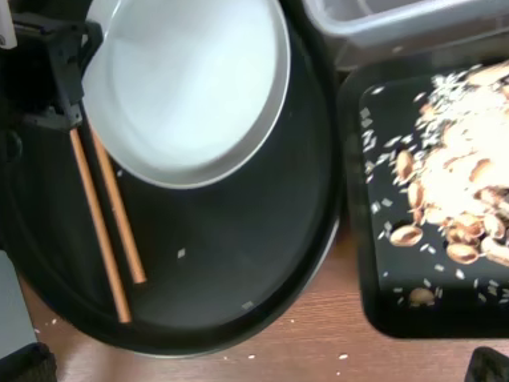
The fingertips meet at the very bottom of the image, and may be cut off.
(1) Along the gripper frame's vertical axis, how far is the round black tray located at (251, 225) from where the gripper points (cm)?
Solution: Down 9.1 cm
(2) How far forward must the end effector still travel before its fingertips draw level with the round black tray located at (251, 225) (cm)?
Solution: Approximately 25.0 cm
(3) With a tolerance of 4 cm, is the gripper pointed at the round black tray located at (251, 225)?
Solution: Nope
